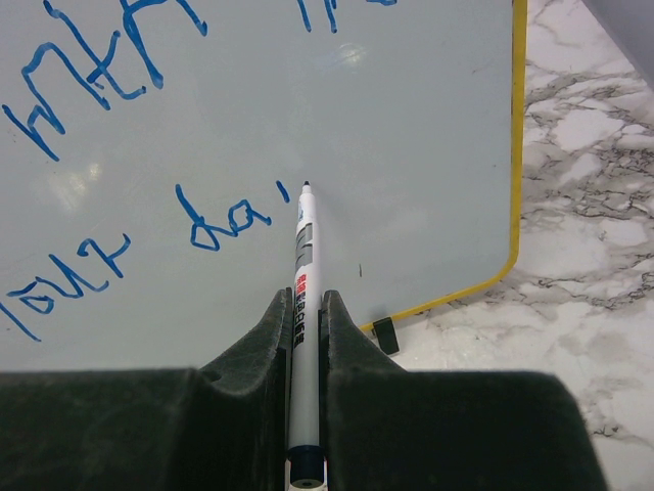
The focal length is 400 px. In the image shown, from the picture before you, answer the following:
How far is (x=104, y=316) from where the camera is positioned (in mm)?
228

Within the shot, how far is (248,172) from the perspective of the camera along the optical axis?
0.196 m

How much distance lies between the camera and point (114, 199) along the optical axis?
18.8cm

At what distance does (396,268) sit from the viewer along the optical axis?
0.261 meters

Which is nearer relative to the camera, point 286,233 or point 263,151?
point 263,151

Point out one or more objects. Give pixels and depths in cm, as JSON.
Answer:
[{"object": "white marker", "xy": [302, 266], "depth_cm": 14.9}, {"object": "board", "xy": [410, 133], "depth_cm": 20.4}]

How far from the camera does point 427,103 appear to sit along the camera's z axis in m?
0.196

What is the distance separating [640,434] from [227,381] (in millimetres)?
287

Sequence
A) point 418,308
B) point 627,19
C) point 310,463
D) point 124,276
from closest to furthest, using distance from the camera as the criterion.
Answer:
1. point 310,463
2. point 124,276
3. point 418,308
4. point 627,19

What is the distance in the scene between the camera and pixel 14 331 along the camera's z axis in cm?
21.8

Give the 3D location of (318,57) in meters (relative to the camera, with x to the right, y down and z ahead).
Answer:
(-0.005, -0.082, 0.171)

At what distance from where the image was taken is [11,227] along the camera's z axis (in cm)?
18.4

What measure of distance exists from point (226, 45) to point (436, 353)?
0.766 ft

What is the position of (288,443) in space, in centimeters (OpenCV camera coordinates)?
(-0.9, 4.4, 8.9)

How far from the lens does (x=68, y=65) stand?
0.151 m

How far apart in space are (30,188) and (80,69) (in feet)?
0.199

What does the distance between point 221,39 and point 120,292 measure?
0.144 meters

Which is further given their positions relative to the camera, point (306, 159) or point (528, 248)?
point (528, 248)
